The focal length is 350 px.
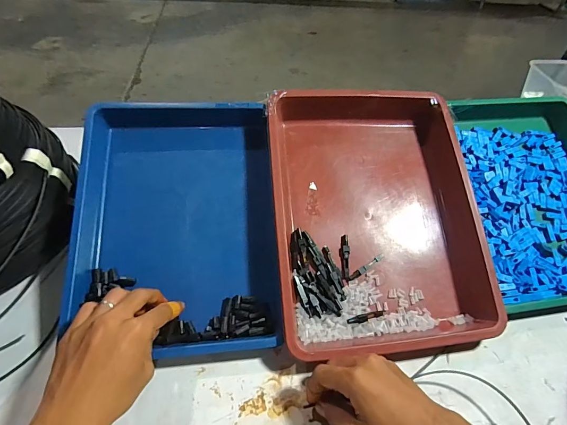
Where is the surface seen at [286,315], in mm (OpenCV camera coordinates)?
(4, 113, 383)

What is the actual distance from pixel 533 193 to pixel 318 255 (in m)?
0.350

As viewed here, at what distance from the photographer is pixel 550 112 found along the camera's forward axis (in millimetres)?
540

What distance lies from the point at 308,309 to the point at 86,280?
260mm

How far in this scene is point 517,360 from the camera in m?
0.405

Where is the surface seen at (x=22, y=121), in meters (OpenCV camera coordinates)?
(-0.333, -0.116, 0.470)

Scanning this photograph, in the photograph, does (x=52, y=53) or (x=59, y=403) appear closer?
(x=59, y=403)

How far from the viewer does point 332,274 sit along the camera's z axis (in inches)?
17.46

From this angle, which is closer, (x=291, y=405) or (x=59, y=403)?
(x=59, y=403)

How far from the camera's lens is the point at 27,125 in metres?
0.473

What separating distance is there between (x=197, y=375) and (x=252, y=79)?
2.286 metres

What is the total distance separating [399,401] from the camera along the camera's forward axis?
0.298m

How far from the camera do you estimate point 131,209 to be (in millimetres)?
457

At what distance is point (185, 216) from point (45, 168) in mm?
183

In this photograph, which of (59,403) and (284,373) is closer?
(59,403)

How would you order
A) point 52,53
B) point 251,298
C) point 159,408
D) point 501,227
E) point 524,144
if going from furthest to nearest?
point 52,53 > point 524,144 > point 501,227 > point 251,298 > point 159,408

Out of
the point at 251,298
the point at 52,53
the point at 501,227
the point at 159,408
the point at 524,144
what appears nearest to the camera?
the point at 159,408

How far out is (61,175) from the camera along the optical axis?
0.491m

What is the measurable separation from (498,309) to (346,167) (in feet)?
0.891

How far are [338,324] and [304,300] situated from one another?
51 mm

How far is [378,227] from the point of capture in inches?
18.67

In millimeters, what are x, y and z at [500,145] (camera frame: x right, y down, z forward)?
(345, -106, 525)

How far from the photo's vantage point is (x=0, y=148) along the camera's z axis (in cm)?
40.8
